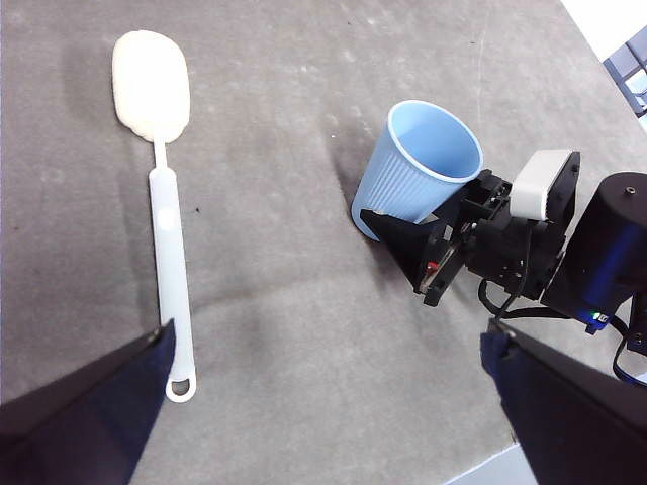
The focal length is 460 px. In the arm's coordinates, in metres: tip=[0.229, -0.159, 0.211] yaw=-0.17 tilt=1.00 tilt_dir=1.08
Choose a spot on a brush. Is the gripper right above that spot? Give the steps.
Brush: pixel (167, 252)
Spot straight below the gripper: (189, 443)
Gap right in the image ≈ -0.039 m
Gap up in the image ≈ 0.115 m
Image right, in the arm's axes = (cos(yaw), sin(yaw)) = (cos(-0.17), sin(-0.17)) = (0.986, -0.169)
Image up, in the arm's axes = (-sin(yaw), cos(yaw)) = (0.169, 0.986)
Move = gap right × image right + gap up × image up = -0.039 × (0.986, -0.169) + 0.115 × (0.169, 0.986) = (-0.019, 0.120) m
New position = tip + move = (0.229, -0.159) + (-0.019, 0.120) = (0.210, -0.039) m
Distance to move = √((-0.019)² + 0.120²) = 0.121 m
Lined up (within 0.02 m)? 0.121 ≥ 0.02, so no
